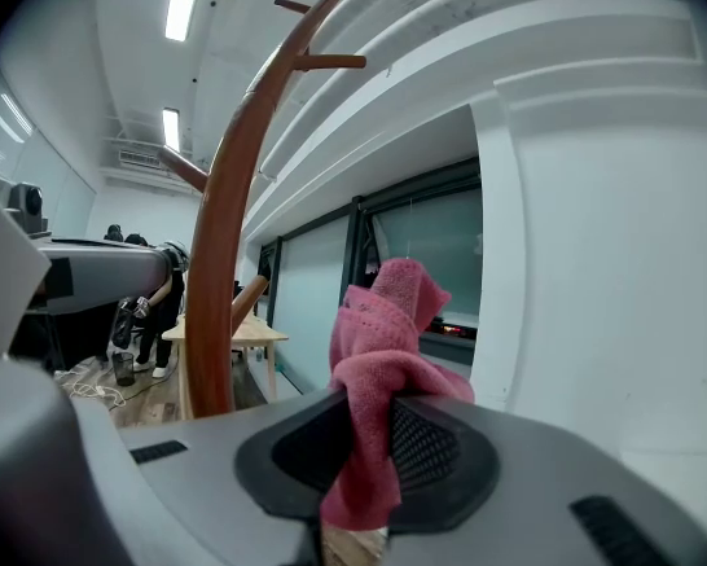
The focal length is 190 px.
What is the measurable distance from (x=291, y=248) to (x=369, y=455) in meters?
2.168

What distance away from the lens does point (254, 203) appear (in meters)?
1.877

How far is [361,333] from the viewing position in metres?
0.100

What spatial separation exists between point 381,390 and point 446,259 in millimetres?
964

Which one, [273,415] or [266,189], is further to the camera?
[266,189]

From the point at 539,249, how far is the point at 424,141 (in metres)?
0.642

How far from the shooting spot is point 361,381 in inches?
3.41

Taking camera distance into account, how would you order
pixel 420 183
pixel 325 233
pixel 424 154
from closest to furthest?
1. pixel 424 154
2. pixel 420 183
3. pixel 325 233

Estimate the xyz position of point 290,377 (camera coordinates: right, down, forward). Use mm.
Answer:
(-663, 967, 1851)

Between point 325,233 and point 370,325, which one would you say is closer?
point 370,325

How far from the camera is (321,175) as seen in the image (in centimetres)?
117.0

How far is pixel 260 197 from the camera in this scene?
172.4cm

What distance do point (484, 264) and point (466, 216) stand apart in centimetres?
56.0

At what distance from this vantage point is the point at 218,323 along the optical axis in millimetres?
112

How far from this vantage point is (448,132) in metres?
0.610

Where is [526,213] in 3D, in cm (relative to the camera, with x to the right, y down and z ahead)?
(40.5, -17.4, 35.0)

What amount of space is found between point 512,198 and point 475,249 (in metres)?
0.478

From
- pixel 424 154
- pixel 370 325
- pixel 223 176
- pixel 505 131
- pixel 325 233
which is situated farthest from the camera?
pixel 325 233

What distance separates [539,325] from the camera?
1.067ft

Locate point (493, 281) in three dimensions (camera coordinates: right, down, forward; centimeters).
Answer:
(33.4, -0.7, 39.7)

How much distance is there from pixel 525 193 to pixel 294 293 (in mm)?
1877

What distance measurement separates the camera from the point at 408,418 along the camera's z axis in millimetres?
72

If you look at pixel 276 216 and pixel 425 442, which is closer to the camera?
pixel 425 442
